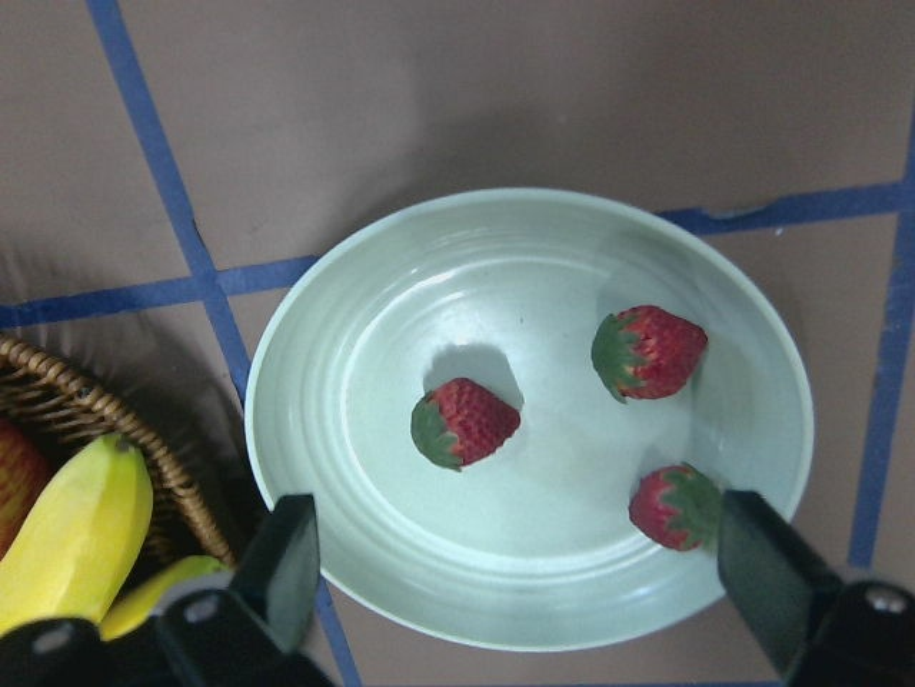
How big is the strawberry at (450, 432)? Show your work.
Physical size: about 3.2 cm
Edges: (426, 457), (491, 392)
Size in the image = sqrt((491 - 426)^2 + (457 - 392)^2) = 92 px
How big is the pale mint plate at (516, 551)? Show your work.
Physical size: about 19.0 cm
Edges: (249, 387), (812, 453)
Size in the image = sqrt((812 - 249)^2 + (453 - 387)^2) = 567 px
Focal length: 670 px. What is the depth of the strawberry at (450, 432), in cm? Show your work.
Distance from the camera = focal length * physical size / size in the image = 670 * 3.2 / 92 = 23.3 cm
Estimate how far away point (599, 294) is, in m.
0.221
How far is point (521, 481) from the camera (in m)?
0.263
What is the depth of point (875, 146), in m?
0.197
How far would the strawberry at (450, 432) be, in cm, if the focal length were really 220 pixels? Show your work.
Distance from the camera = focal length * physical size / size in the image = 220 * 3.2 / 92 = 7.7 cm
